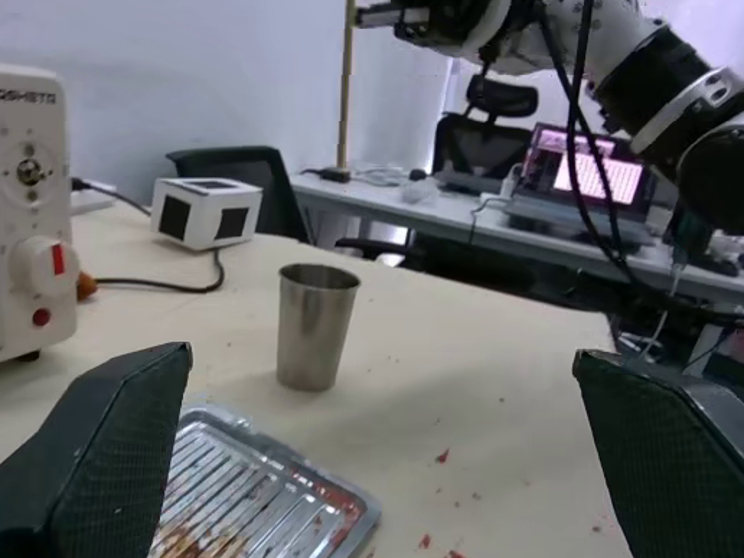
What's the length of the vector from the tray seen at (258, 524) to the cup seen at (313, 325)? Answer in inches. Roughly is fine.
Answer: That's roughly 6 inches.
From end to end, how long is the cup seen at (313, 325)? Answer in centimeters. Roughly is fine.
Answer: It's about 10 centimeters long.
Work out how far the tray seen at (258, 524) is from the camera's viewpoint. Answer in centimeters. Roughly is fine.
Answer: The tray seen at (258, 524) sits about 29 centimeters away.
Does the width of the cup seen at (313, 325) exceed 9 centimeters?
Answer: no
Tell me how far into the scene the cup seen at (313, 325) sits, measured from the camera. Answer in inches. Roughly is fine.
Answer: It's roughly 16 inches from the lens.
